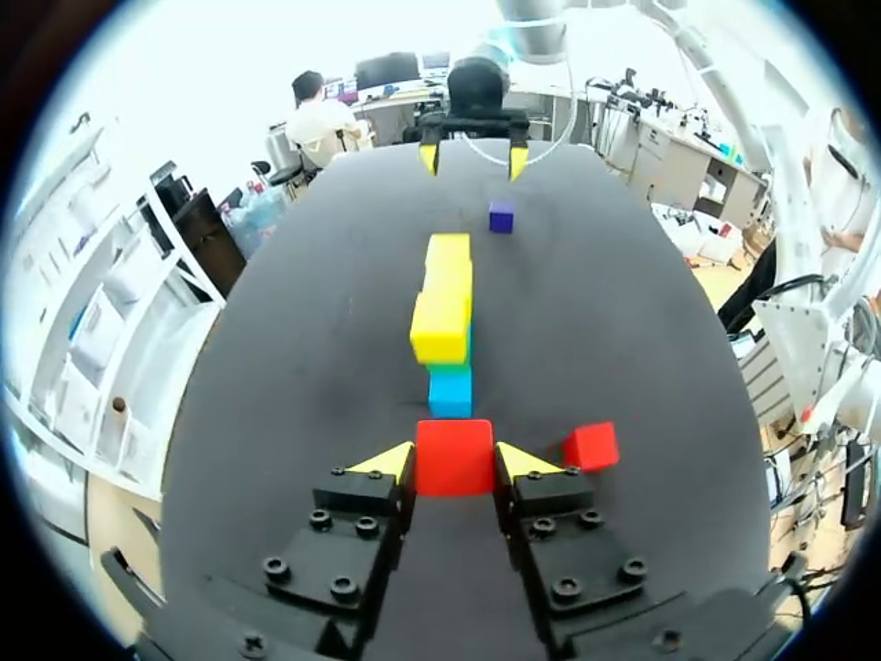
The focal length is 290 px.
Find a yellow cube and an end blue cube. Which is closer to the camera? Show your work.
Yellow cube: pixel (438, 329), depth: about 16.4 cm
End blue cube: pixel (450, 384), depth: about 20.8 cm
Comparison: 16.4 < 20.8
Closer: yellow cube
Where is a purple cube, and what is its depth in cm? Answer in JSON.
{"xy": [500, 210], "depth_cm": 33.9}
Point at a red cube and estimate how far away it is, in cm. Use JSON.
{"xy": [454, 448], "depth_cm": 10.6}
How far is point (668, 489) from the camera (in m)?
0.168
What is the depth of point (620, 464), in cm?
18.9
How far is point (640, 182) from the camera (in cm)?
152.5
